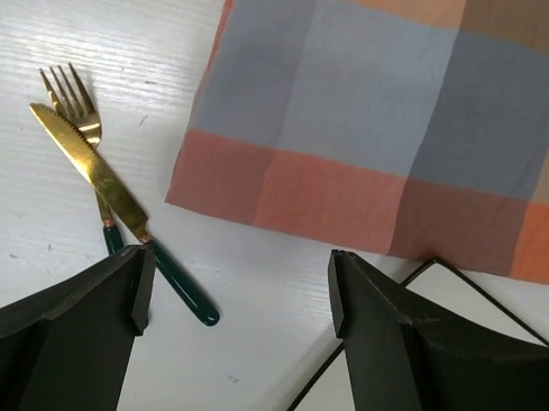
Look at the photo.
[request] If a hook dragged the cloth @ x=406, y=94 horizontally until it lined up with the picture's centre, would it move right or left?
[reply] left
[request] A puck slides from the cloth @ x=406, y=94 horizontally toward the left border of the image. Will it go over the image's central vertical line?
[reply] yes
